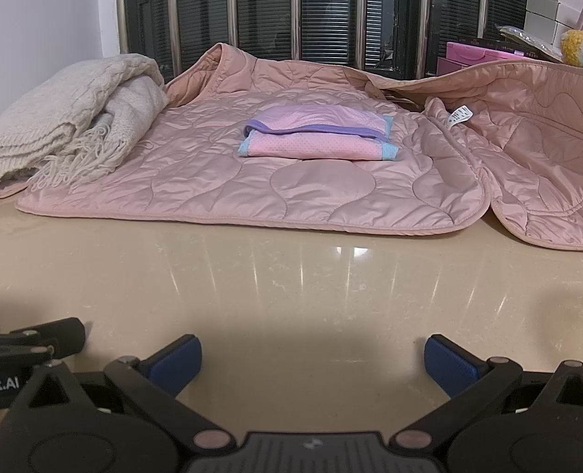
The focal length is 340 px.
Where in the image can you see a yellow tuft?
(575, 46)

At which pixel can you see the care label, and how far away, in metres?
(461, 113), 0.348 metres

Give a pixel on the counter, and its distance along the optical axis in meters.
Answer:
[315,293], 0.189 meters

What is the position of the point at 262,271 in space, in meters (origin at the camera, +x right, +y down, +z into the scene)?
(-0.018, 0.021, 0.207)

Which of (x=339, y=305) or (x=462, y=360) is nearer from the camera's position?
(x=462, y=360)

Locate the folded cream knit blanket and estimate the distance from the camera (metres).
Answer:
(51, 131), 0.321 metres

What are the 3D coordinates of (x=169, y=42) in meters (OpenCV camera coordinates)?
(-0.279, -0.440, 0.650)

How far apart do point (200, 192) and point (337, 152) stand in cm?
13.8

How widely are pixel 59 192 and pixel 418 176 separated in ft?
1.211

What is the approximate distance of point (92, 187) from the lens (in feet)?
1.007

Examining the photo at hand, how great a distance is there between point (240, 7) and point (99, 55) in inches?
16.28

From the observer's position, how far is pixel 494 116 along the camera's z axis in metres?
0.405

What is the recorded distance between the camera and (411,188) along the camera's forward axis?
0.282 m

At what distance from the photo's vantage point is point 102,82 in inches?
14.83

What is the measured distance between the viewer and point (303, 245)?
0.227 meters

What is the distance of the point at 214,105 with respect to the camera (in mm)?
558

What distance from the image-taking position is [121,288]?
0.198 meters

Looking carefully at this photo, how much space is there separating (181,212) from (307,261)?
11.2 cm

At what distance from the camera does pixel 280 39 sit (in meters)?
0.677

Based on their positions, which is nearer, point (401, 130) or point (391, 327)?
point (391, 327)

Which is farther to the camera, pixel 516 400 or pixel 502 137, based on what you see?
pixel 502 137

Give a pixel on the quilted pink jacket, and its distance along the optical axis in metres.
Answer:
(315, 182), 0.286 metres
